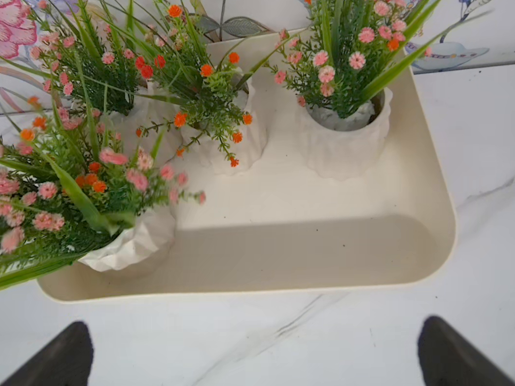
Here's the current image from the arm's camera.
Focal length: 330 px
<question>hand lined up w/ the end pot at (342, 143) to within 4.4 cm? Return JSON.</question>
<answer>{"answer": false}</answer>
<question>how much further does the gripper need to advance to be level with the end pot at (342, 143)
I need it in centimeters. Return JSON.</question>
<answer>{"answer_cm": 20.8}</answer>
